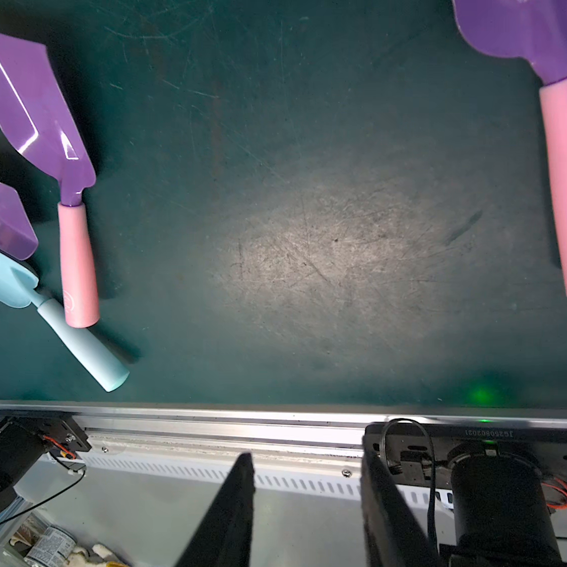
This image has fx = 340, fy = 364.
Euclidean distance, fingertips → the purple shovel located at (5, 61)? (Unit: mm) Reply in plain English.
Answer: The Euclidean distance from the gripper fingertips to the purple shovel located at (5, 61) is 273 millimeters.
